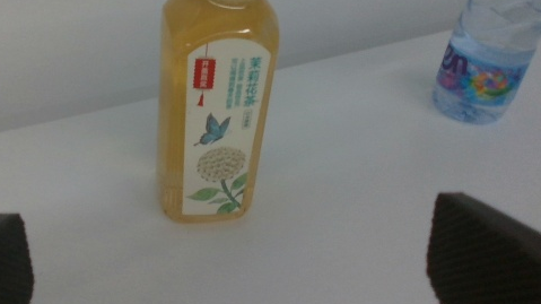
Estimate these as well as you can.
<question>Distance the end effector must still advance to draw level with the bottle at (x=498, y=27)?</question>
<answer>About 31.2 cm.</answer>
<question>In the left-right direction, how far is the bottle at (x=498, y=27) from the fingers?</question>
<answer>Right 23.5 cm.</answer>
